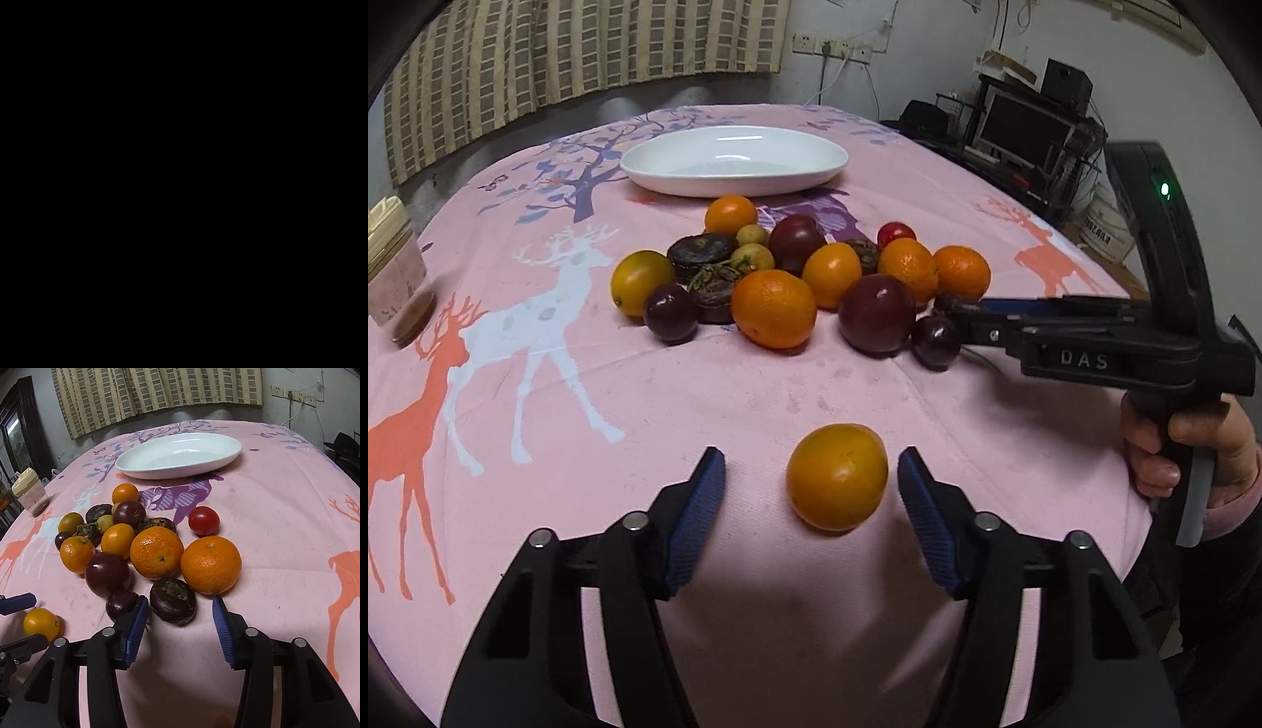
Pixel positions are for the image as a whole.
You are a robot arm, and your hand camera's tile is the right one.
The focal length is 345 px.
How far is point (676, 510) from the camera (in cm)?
7.8
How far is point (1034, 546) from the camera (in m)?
0.063
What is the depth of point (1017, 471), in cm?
13.5
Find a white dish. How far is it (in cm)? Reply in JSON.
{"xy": [734, 160], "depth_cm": 36.2}
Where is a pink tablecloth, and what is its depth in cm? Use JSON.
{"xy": [732, 404], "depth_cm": 15.1}
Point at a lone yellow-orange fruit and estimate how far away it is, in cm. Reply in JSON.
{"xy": [837, 476], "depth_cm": 10.3}
